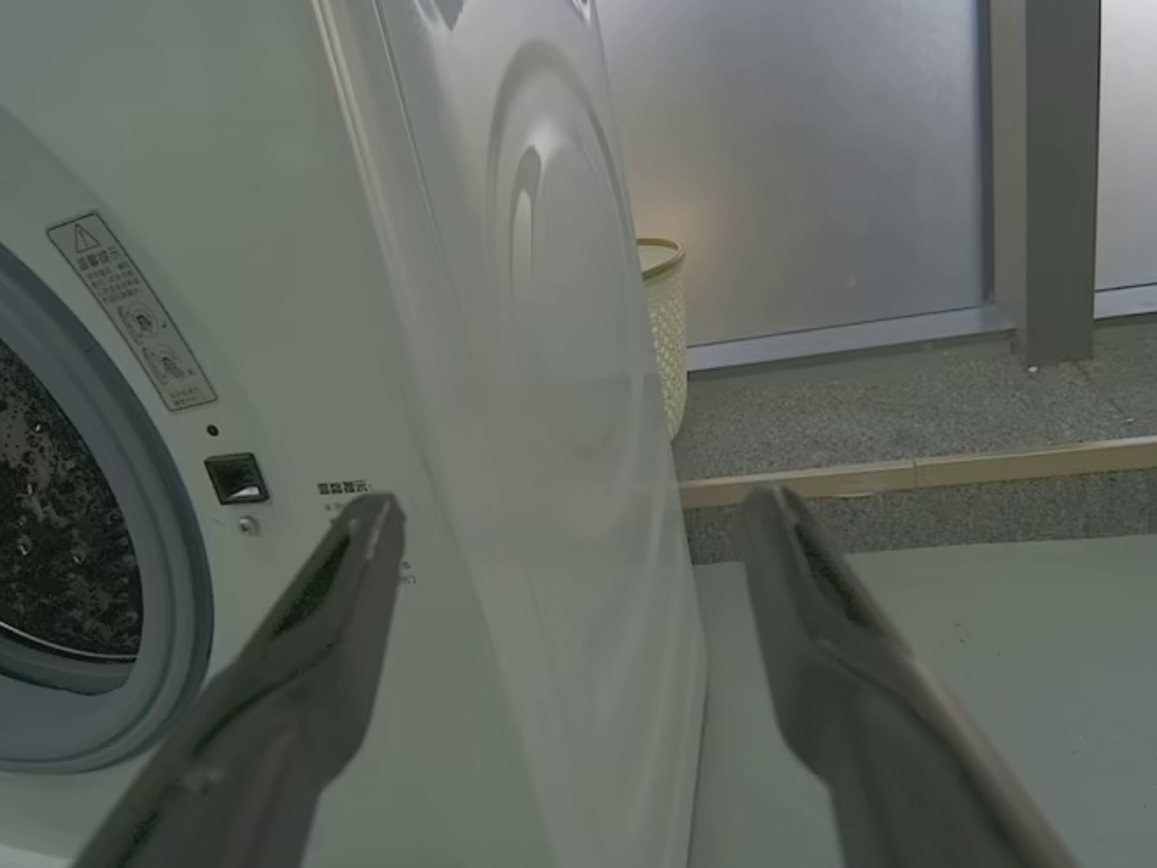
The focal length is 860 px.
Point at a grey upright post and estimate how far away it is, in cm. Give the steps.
Position in the image: (1040, 64)
Edge pixels: (986, 66), (1100, 66)
Size in pixels = 1100 - 986 = 114 px
Actual size ≈ 12.9 cm
Distance = focal length × actual size / size in pixels = 860 × 12.9 / 114 = 97.3 cm
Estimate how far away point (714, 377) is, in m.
1.255
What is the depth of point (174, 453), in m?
0.352
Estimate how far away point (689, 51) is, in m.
1.164
